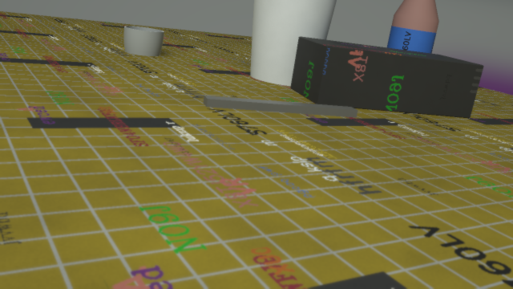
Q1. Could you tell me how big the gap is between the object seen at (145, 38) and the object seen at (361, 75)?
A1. roughly 16.4 cm

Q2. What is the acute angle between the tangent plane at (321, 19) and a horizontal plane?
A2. roughly 85 deg

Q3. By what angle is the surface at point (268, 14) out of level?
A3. roughly 85 deg

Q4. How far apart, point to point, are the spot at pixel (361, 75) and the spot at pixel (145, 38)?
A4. roughly 24.2 cm

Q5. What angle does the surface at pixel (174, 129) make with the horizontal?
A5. roughly 0 deg

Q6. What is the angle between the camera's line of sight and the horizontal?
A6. roughly 16 deg

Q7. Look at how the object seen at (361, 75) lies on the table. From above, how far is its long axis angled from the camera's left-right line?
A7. roughly 16 deg

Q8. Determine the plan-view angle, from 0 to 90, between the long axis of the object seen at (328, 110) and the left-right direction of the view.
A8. roughly 18 deg

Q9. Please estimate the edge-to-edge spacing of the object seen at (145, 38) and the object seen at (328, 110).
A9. roughly 20.9 cm

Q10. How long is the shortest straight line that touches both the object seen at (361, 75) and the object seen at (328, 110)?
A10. roughly 2.3 cm

